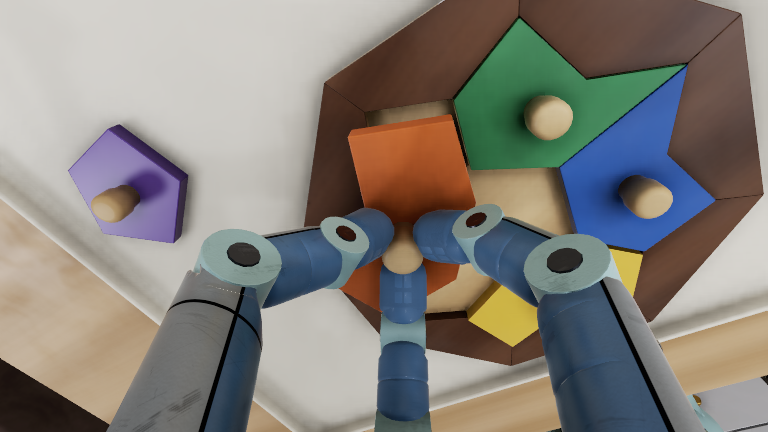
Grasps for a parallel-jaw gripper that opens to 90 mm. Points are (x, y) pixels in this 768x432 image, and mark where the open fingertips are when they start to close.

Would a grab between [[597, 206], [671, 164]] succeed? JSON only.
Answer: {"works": true}

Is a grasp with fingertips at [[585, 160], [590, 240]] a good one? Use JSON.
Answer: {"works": false, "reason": "misses"}

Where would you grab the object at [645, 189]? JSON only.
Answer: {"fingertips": [[599, 219], [673, 155]]}

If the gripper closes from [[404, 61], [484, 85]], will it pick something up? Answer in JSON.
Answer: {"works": false, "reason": "misses"}

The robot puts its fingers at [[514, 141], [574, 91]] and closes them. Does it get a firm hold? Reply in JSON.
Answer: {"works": true}

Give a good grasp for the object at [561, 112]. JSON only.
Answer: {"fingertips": [[507, 150], [575, 70]]}

